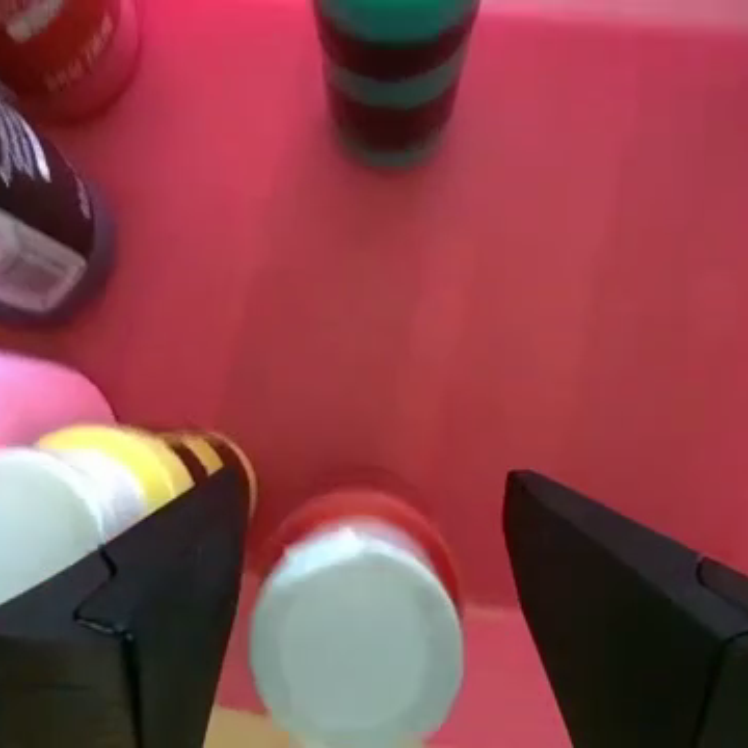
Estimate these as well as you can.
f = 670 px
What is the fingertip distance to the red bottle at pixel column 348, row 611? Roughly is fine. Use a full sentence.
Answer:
Distance from the claw tips to the red bottle at pixel column 348, row 611 is estimated at 0.03 m.
